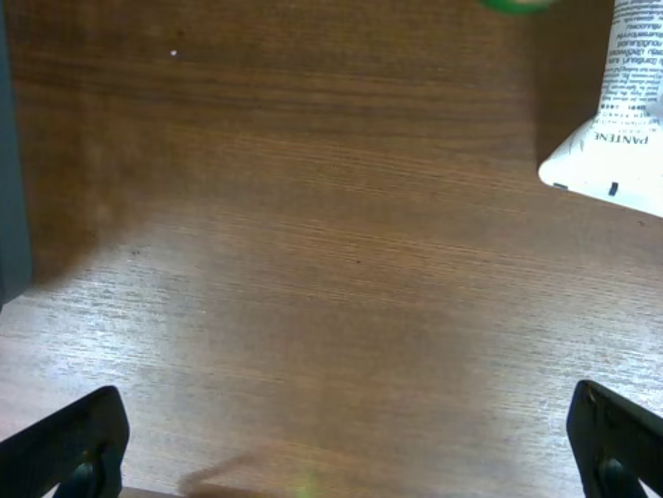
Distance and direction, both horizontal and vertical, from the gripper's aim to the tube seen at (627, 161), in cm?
Right: 12.7 centimeters, then up: 1.9 centimeters.
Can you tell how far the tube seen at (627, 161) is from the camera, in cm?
20.4 centimeters.
